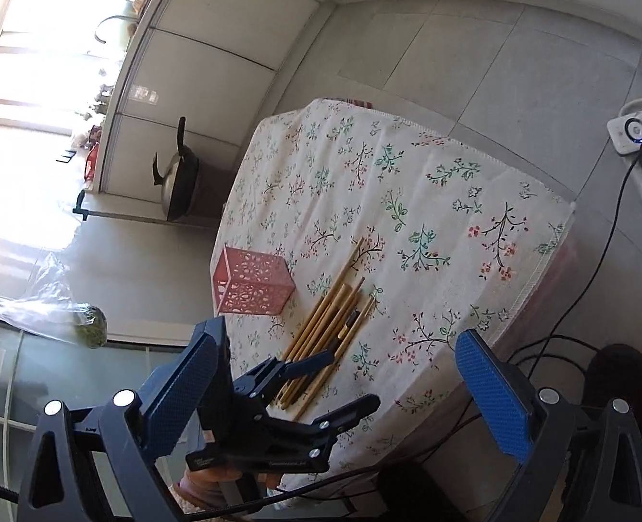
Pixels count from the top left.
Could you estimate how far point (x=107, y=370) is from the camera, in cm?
52.8cm
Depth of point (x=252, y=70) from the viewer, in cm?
109.7cm
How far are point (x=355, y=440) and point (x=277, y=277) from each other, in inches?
9.6in
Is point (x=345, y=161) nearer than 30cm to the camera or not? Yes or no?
no
